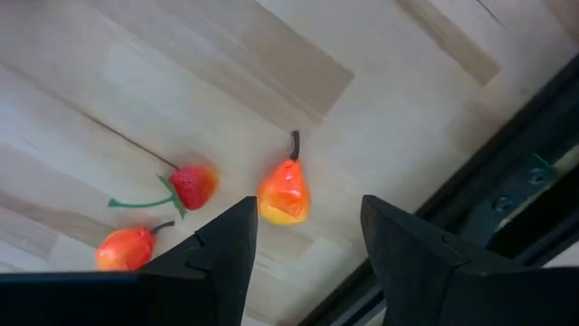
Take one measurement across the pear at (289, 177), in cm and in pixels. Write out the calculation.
Real size ~ 2.1 cm
Opposite edges: (263, 180), (304, 176)
Size in the image = sqrt((304 - 263)**2 + (180 - 176)**2) = 41 px
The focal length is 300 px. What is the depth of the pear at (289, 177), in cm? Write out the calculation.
Distance from the camera = focal length * real size / size in the image = 300 * 2.1 / 41 = 15.4 cm
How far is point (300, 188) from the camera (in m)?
0.15
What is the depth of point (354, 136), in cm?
15.7
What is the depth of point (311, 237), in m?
0.19
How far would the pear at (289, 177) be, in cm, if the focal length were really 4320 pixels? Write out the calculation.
Distance from the camera = focal length * real size / size in the image = 4320 * 2.1 / 41 = 221.3 cm
